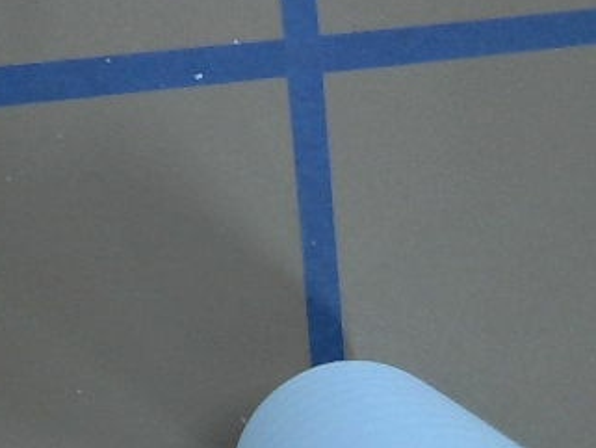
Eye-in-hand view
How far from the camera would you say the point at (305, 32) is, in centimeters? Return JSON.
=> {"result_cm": 23}
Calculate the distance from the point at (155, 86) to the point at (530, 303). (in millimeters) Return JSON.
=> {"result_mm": 124}
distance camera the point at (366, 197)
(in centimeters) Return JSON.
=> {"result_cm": 24}
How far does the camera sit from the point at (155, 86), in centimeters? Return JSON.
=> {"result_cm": 22}
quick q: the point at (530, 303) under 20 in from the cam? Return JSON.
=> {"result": true}
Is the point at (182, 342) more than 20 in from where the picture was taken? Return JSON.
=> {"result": false}
